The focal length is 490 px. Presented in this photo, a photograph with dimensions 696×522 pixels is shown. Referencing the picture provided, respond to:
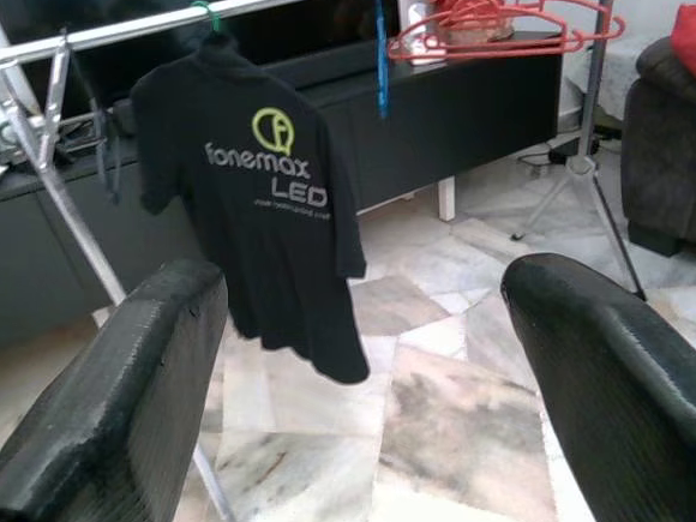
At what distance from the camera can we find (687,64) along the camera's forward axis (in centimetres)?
102.7

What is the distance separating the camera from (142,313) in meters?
0.072

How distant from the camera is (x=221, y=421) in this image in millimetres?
1073

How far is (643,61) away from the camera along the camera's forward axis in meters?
1.162

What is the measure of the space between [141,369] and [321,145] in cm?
61.0

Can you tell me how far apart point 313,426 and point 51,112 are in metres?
0.748

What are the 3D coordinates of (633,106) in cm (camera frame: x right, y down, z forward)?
(72.0, -39.1, 122.7)

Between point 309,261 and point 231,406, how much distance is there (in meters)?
0.514

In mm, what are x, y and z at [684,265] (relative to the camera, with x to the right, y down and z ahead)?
(887, 13, 1292)

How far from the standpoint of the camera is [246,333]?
1.001m

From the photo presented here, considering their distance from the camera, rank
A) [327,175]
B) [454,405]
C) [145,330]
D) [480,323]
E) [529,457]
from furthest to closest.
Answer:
[480,323] > [454,405] > [529,457] > [327,175] > [145,330]

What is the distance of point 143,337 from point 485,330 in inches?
47.00

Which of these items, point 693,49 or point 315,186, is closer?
point 315,186

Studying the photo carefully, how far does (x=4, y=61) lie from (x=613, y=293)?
2.276ft

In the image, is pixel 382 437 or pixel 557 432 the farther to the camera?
pixel 382 437

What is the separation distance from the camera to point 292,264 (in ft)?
2.619

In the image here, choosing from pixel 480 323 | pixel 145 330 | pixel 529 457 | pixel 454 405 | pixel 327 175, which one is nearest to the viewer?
pixel 145 330

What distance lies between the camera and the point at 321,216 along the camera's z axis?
0.712 m

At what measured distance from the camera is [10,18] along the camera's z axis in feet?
3.331

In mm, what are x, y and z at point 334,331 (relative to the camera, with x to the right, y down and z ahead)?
(-23, 124, 849)

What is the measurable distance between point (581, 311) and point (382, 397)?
40.48 inches

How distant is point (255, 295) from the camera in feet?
2.914

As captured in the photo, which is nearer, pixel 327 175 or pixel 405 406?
pixel 327 175
